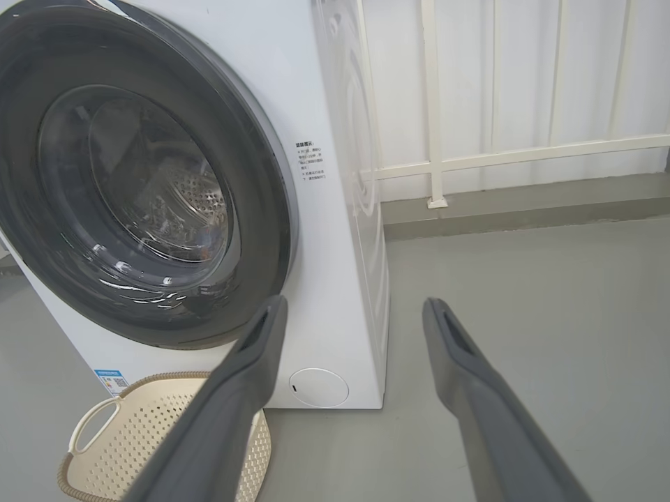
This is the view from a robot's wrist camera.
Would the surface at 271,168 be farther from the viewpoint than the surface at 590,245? no
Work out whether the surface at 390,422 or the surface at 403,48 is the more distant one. surface at 403,48
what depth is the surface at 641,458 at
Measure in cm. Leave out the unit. 46.0
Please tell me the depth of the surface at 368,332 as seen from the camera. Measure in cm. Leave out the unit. 52.9
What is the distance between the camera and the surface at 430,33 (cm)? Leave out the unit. 99.8
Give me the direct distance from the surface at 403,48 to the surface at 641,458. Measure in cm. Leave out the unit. 115.0
